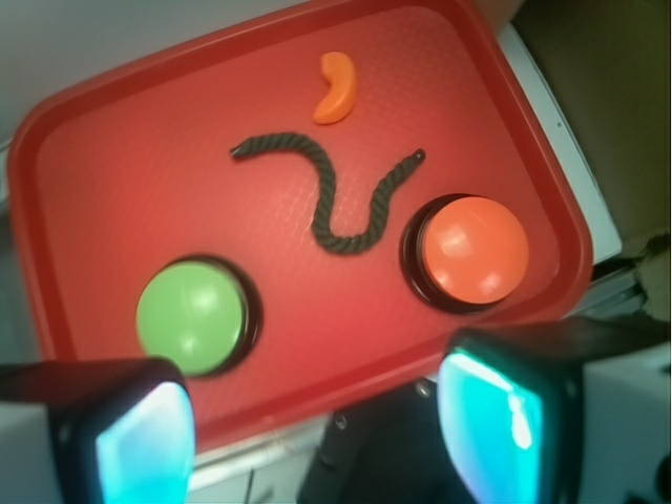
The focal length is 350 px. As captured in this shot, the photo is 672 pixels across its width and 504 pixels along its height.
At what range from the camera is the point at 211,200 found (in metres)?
0.260

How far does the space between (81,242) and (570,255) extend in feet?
1.215

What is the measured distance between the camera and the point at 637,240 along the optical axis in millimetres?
255

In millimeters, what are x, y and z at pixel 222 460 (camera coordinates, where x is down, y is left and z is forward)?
(144, 69, 239)

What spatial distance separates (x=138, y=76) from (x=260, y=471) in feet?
1.028

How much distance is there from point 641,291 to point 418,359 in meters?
0.203

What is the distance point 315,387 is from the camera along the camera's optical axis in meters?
0.240

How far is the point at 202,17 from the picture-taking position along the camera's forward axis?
0.252 metres

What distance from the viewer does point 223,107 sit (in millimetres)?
268

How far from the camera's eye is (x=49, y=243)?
0.257 metres

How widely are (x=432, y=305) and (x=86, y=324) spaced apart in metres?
0.255

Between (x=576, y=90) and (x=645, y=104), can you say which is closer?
(x=645, y=104)

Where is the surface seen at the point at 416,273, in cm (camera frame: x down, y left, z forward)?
(1.1, -6.6, 23.6)

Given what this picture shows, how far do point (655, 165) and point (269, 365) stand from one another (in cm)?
31.5

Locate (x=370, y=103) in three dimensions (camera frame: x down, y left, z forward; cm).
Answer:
(-12.0, -4.0, 26.8)

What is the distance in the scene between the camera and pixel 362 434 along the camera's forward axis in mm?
227

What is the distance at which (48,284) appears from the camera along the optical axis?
0.815 feet

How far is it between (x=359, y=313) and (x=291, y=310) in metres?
0.049

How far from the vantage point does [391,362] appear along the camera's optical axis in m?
0.240
